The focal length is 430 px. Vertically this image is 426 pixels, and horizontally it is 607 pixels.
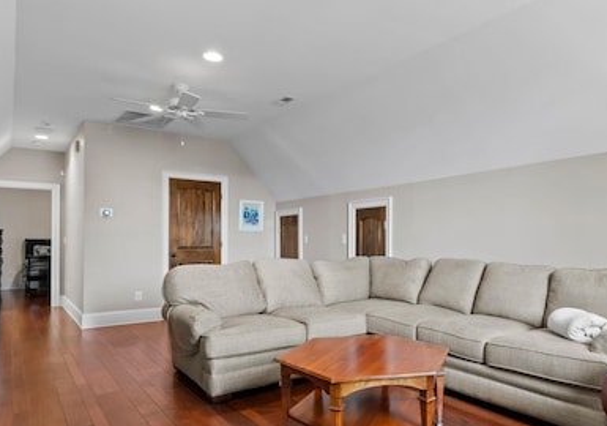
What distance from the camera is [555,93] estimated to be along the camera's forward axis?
3.10 metres

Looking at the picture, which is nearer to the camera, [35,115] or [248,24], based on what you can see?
[248,24]

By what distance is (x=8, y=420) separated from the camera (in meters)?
2.91

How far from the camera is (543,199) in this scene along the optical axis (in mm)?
3529

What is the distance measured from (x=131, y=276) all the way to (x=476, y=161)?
4711mm

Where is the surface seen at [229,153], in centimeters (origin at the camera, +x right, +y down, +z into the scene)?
(-109, -88, 705)

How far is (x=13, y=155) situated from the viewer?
7.58 metres

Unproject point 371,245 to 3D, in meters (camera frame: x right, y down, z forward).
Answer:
(0.89, 0.43, 5.42)

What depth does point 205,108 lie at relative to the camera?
5.41 m

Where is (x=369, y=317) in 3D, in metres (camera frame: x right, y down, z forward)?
(0.60, 0.93, 3.70)

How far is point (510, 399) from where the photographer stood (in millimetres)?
2472

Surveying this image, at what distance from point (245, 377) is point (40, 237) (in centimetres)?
935

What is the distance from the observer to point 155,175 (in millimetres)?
6451

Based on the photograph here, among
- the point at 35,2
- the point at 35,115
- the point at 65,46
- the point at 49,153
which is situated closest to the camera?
the point at 35,2

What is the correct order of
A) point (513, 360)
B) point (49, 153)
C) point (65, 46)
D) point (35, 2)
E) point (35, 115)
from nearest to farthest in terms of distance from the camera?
point (513, 360) < point (35, 2) < point (65, 46) < point (35, 115) < point (49, 153)

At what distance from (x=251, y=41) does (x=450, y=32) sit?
1.54 metres

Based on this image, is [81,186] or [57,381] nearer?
[57,381]

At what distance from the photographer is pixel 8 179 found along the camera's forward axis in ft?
24.5

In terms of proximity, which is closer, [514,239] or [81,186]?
[514,239]

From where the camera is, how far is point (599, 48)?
267 cm

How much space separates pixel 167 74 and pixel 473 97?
2.83 metres

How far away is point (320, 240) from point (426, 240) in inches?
77.5

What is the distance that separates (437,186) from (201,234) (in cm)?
373
